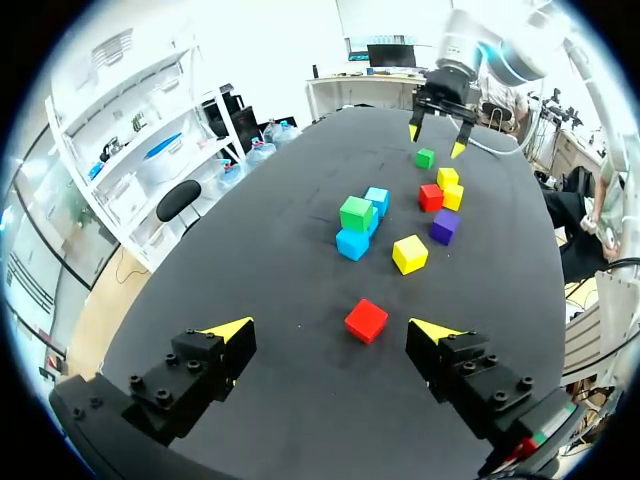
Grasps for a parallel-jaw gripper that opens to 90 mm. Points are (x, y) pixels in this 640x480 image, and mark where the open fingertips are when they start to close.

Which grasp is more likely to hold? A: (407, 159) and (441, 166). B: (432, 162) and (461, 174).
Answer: A

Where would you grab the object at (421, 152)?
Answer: [[410, 157], [440, 168]]

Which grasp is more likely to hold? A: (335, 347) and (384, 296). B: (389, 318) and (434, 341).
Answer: A

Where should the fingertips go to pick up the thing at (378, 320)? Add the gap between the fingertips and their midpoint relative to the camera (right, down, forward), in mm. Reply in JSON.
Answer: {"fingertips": [[346, 311], [388, 339]], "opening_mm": 54, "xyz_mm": [38, 83, 202]}

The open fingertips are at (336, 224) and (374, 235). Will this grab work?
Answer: Yes

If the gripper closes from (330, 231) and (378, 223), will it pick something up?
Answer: Yes

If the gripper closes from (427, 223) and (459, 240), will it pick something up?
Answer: Yes

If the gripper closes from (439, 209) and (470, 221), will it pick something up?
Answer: No

